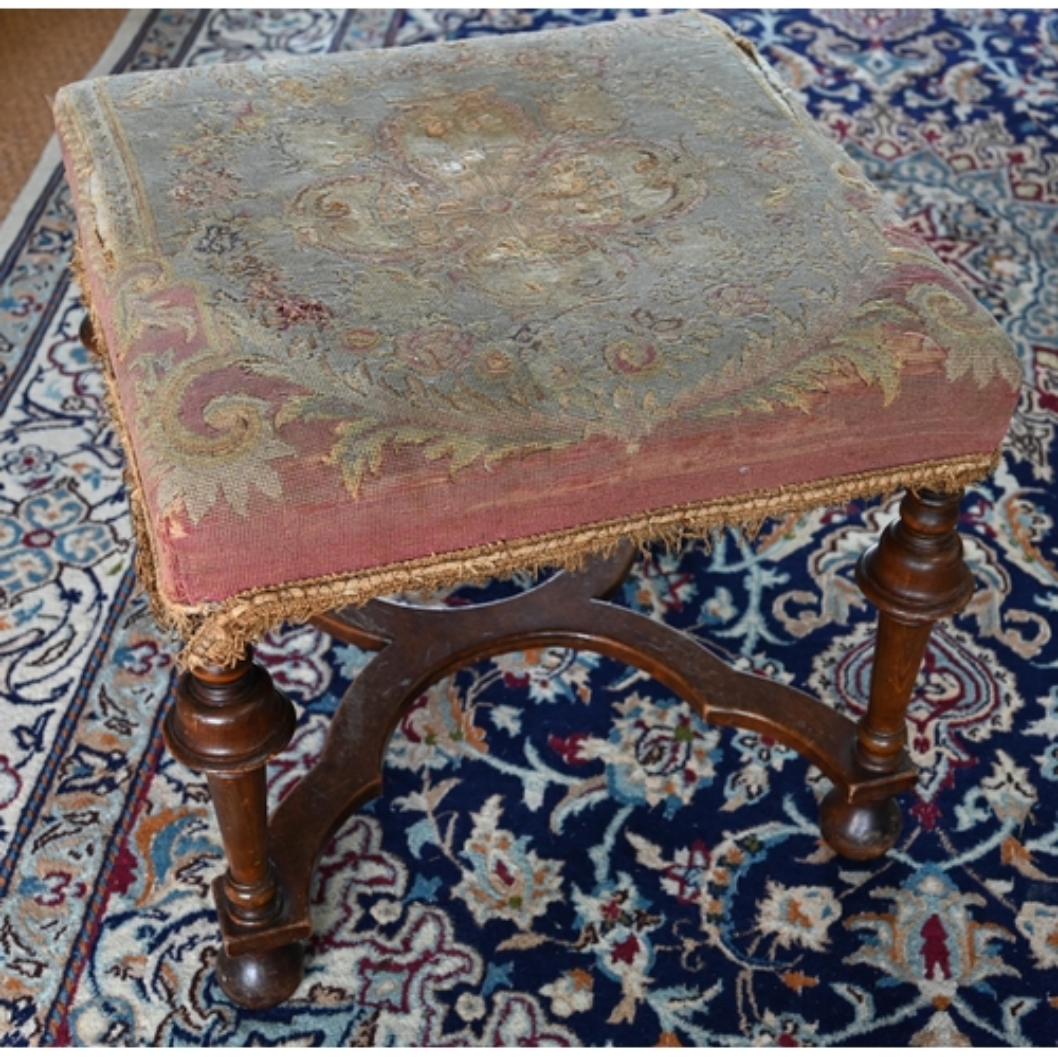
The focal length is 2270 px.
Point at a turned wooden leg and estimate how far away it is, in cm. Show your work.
Pixel: (904, 631)
Opposite edges: (853, 855), (934, 496)
Apparent size = sqrt((934 - 853)^2 + (855 - 496)^2) = 368 px
True size ≈ 21.5 cm
Depth = focal length * true size / apparent size = 2270 * 21.5 / 368 = 132.6 cm
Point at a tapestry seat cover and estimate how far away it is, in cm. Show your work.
Pixel: (496, 309)
Opposite edges: (98, 318), (978, 309)
Apparent size = sqrt((978 - 98)^2 + (318 - 309)^2) = 880 px
True size ≈ 48.1 cm
Depth = focal length * true size / apparent size = 2270 * 48.1 / 880 = 124.1 cm
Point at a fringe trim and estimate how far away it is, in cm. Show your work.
Pixel: (479, 561)
Opposite edges: (136, 574), (993, 466)
Apparent size = sqrt((993 - 136)^2 + (574 - 466)^2) = 864 px
True size ≈ 45.8 cm
Depth = focal length * true size / apparent size = 2270 * 45.8 / 864 = 120.3 cm
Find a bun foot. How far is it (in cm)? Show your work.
Pixel: (261, 976)
Opposite edges: (219, 982), (303, 968)
Apparent size = sqrt((303 - 219)^2 + (982 - 968)^2) = 85 px
True size ≈ 5.2 cm
Depth = focal length * true size / apparent size = 2270 * 5.2 / 85 = 138.9 cm
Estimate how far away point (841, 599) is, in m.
1.663
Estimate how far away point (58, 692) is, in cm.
156.9
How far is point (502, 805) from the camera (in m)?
1.500
